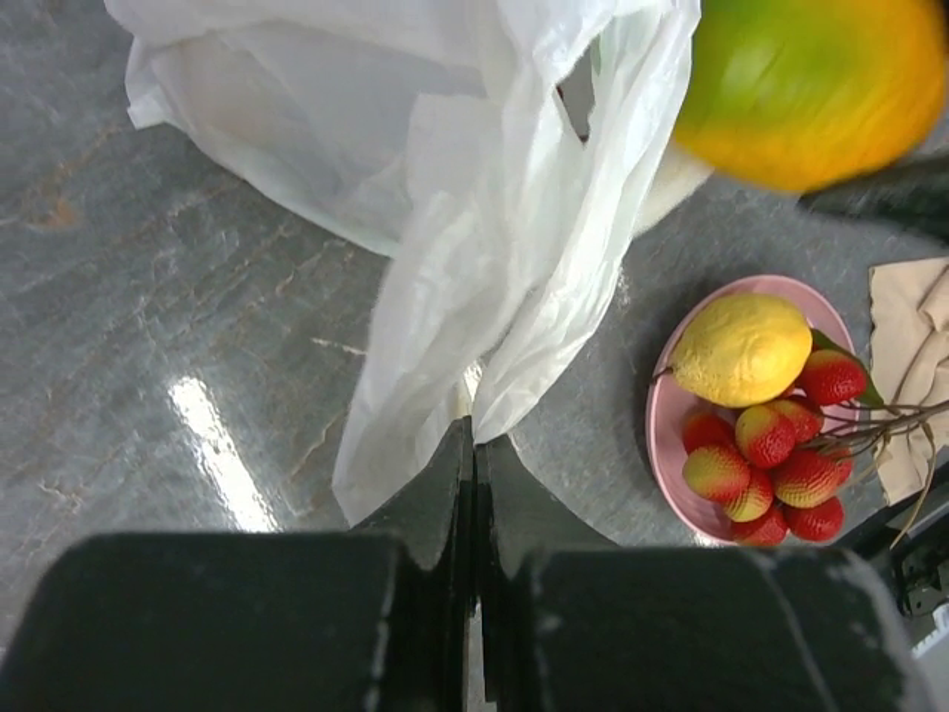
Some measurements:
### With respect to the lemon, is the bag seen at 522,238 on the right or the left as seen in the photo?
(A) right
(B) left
(B) left

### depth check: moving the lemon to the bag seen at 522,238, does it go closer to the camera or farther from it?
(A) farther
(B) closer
(B) closer

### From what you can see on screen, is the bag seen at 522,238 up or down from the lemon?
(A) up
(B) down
(A) up

